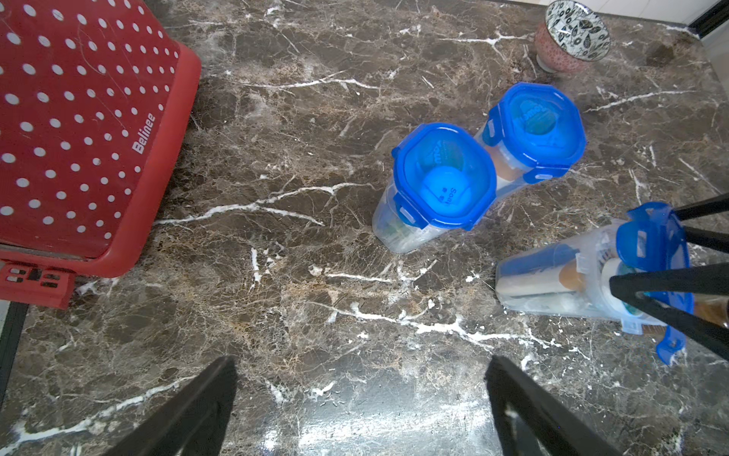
Ignoring left-right and up-down, how far ahead of the fingers along the gripper's axis is the blue clip lid at x=444, y=173?
About 136 millimeters
Is the blue clip lid at x=444, y=173 sitting left or right of the fingertips?
Right
The blue clip lid at x=444, y=173: how far above or below the gripper axis, as the wrist camera sees it?
Up: 33 millimeters
